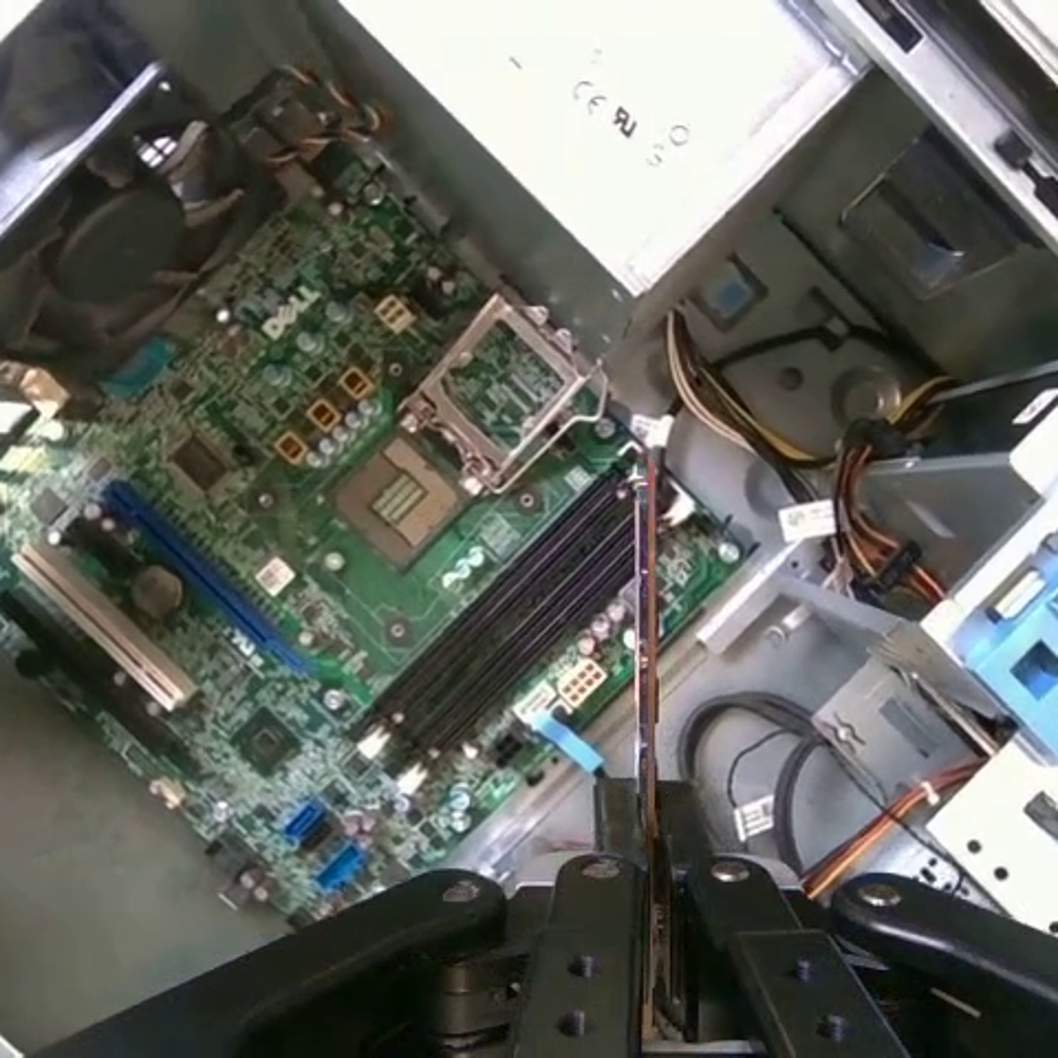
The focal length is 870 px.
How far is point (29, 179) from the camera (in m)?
0.207
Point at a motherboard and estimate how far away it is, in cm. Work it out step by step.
Location: (316, 574)
Opposite edges: (133, 768), (571, 353)
Span in pixels = √((571 - 133)² + (768 - 353)²) = 603 px
True span ≈ 24.6 cm
Distance = focal length · true span / span in pixels = 870 · 24.6 / 603 = 35.5 cm
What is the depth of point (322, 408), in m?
0.345
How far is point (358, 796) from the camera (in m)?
0.360
